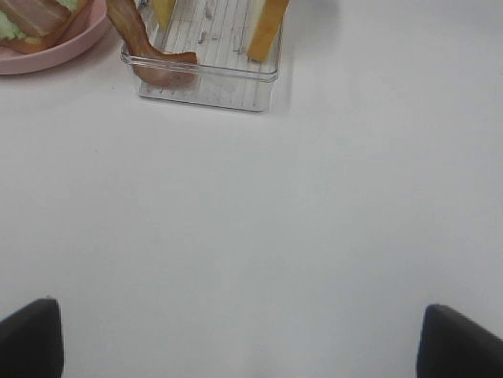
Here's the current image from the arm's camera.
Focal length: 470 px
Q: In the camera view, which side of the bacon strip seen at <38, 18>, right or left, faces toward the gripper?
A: right
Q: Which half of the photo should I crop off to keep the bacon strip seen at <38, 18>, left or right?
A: right
